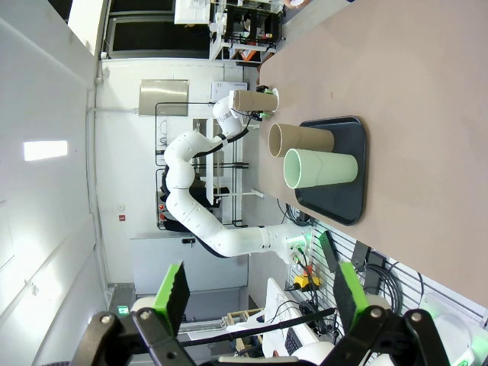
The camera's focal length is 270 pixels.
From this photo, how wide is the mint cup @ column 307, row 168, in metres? Around 0.072 metres, I'd say.
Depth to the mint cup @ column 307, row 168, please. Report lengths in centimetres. The mint cup @ column 307, row 168 sits about 55.0 centimetres away.
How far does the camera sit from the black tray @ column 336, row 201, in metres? About 0.694 metres.
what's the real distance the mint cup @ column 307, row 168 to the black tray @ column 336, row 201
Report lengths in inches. About 7.8 inches.
